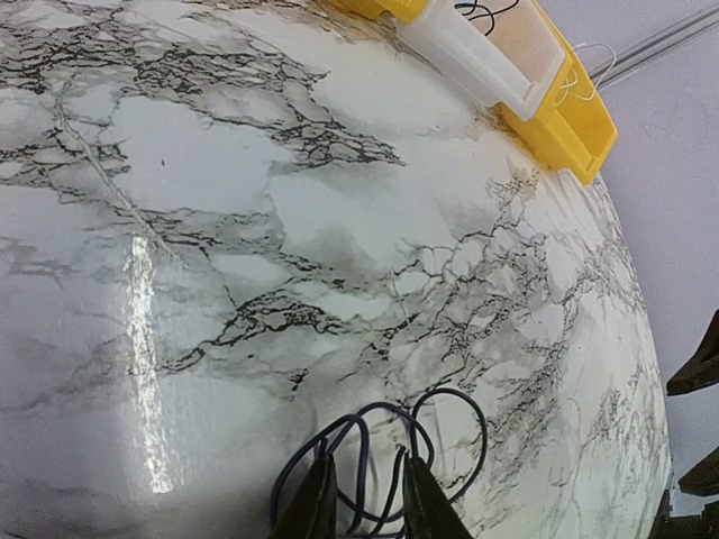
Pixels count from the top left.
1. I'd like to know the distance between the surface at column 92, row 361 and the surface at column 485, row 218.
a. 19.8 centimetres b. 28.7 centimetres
a.
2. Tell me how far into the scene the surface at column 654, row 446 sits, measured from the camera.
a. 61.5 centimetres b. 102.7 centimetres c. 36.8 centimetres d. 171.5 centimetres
c.
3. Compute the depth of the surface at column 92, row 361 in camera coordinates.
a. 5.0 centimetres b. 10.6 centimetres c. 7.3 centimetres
c.
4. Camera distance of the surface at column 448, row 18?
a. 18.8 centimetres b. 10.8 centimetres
a.
